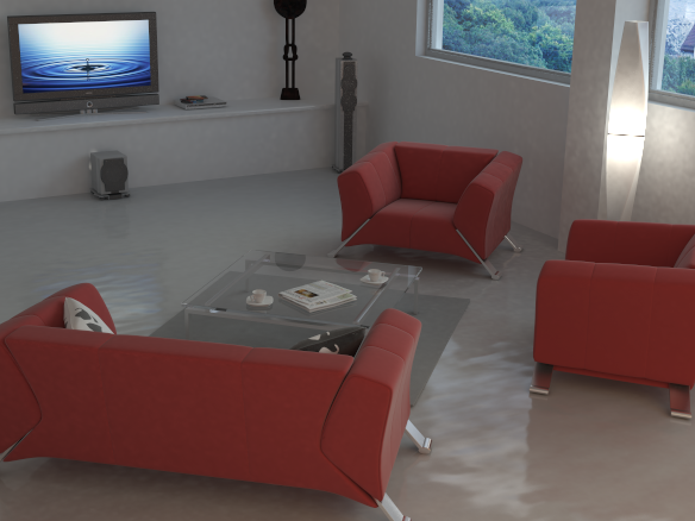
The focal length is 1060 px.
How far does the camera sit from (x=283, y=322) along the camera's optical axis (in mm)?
5889

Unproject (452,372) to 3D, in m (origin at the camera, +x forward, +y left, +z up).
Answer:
(5.85, -0.58, -0.62)

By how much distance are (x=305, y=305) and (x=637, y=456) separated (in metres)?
1.95

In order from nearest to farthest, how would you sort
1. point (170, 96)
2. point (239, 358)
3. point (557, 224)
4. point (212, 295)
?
point (239, 358)
point (212, 295)
point (557, 224)
point (170, 96)

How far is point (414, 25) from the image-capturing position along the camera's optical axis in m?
9.74

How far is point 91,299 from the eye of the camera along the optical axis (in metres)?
5.03

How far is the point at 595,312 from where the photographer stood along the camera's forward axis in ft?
17.9

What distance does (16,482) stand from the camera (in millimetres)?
4624

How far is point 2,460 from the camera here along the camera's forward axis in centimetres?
458

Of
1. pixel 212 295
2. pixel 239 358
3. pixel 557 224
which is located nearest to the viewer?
pixel 239 358

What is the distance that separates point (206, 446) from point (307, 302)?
1730mm

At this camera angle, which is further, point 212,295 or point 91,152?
point 91,152

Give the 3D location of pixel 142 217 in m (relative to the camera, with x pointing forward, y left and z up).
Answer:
(8.79, 1.72, 0.36)

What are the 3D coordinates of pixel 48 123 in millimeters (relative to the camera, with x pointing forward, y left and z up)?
(9298, 2665, 1224)

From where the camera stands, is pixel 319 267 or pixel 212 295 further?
pixel 319 267

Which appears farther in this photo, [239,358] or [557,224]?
[557,224]

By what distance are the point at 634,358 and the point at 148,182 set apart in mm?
5617

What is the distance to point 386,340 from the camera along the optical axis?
174 inches

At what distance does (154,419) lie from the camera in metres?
4.30

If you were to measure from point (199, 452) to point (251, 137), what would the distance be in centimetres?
621

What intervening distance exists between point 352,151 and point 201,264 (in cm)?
321

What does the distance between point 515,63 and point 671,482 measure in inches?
187

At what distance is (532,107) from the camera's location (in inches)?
331
